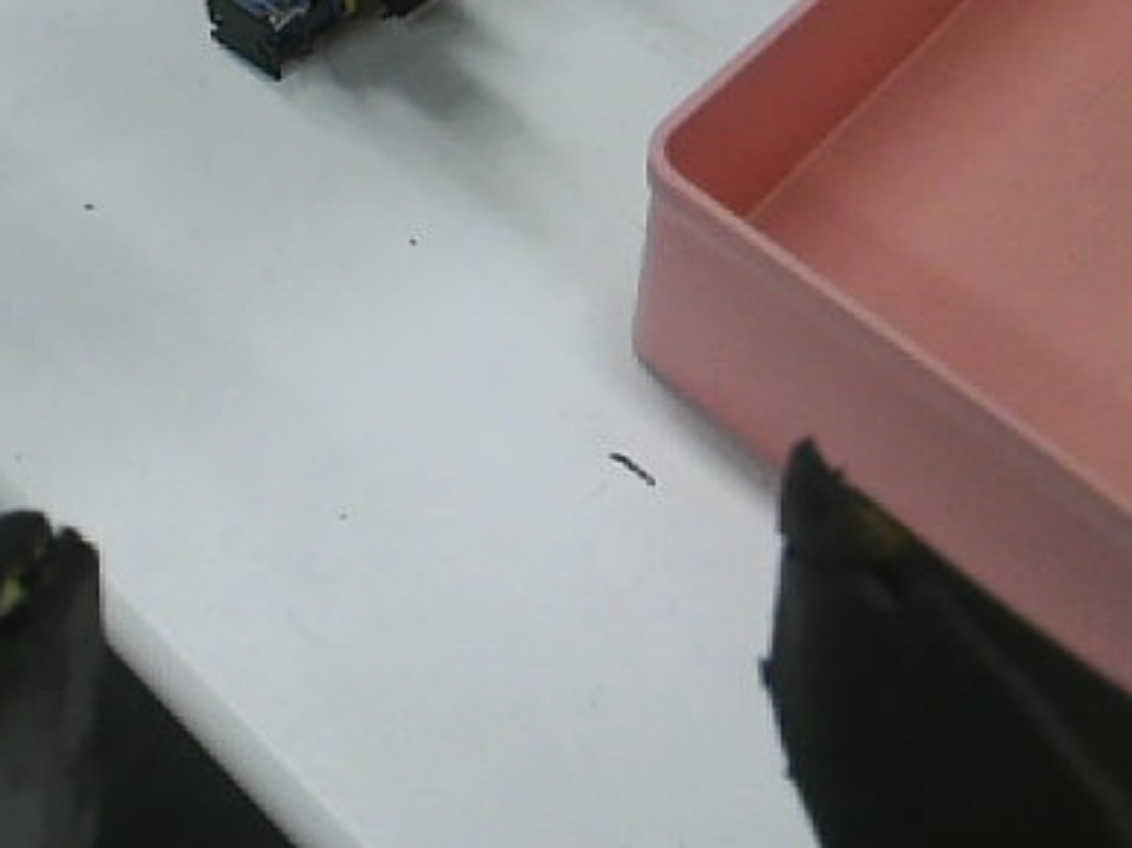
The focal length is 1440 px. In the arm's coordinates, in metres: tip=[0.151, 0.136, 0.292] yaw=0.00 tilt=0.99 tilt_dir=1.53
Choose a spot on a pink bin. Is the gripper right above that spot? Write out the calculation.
Pink bin: at (998, 229)
Spot straight below the gripper: below the image
Error right in the image ≈ 0.202 m
Error up in the image ≈ 0.230 m
Image right, in the arm's axes = (cos(yaw), sin(yaw)) = (cos(0.00), sin(0.00)) = (1.000, 0.000)
Image up, in the arm's axes = (-sin(yaw), cos(yaw)) = (0.000, 1.000)
Move = error right · image right + error up · image up = 0.202 · (1.000, 0.000) + 0.230 · (0.000, 1.000) = (0.202, 0.230) m
New position = tip + move = (0.151, 0.136) + (0.202, 0.230) = (0.353, 0.366) m
Distance to move = √(0.202² + 0.230²) = 0.306 m
Lined up (within 0.02 m)? 0.306 ≥ 0.02, so no
